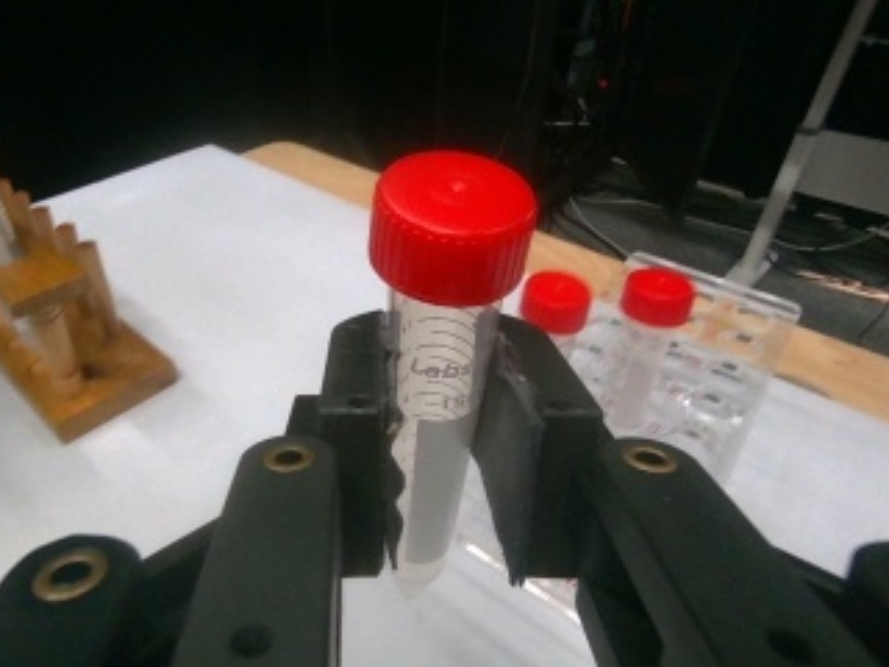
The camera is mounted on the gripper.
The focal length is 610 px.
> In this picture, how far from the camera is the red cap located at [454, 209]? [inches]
2.5 inches
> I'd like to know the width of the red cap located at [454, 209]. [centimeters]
1.7 centimeters
